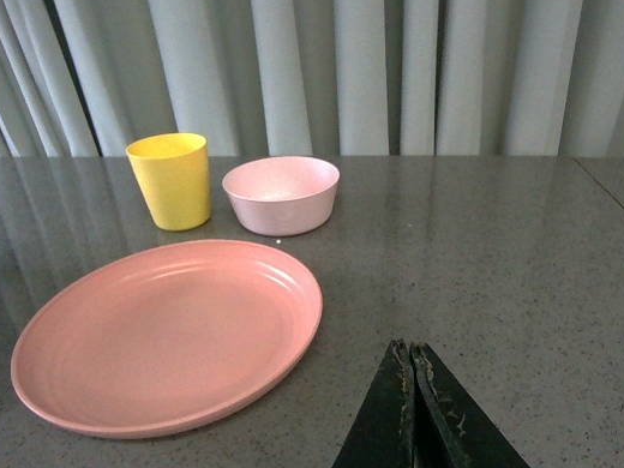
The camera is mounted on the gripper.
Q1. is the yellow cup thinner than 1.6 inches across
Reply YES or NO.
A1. NO

